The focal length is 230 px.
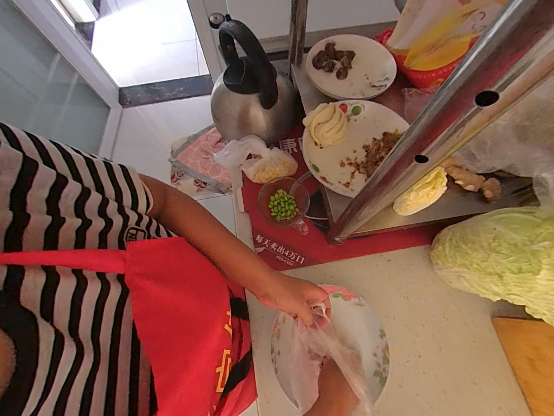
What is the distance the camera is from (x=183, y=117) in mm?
1550

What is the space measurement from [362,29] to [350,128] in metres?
0.32

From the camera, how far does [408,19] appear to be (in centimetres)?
47.6

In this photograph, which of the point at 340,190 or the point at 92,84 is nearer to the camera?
the point at 340,190

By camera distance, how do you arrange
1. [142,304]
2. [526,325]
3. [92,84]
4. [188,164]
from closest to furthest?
[142,304] < [526,325] < [188,164] < [92,84]

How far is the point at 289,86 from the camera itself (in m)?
0.53

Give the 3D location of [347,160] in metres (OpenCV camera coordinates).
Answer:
(0.142, -0.096, 0.472)

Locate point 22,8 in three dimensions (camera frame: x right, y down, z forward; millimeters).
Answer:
(-1188, -930, 1095)

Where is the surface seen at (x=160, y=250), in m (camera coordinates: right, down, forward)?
(-0.126, 0.046, 0.254)

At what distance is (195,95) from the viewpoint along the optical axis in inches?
57.55

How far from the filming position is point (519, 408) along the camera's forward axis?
0.42m

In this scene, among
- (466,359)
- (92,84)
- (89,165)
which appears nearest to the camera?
(89,165)

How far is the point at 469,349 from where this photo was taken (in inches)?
17.98

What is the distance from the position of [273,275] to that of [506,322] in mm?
459

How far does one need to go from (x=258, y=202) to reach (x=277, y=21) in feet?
4.77

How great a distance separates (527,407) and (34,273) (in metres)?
0.74

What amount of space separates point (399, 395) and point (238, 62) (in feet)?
2.45

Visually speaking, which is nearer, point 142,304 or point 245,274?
point 142,304

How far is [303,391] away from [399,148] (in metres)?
0.41

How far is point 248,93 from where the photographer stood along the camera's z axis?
0.48 meters

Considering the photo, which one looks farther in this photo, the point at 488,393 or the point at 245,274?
the point at 488,393

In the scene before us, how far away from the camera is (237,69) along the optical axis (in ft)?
1.79

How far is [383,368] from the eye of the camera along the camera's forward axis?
419 mm
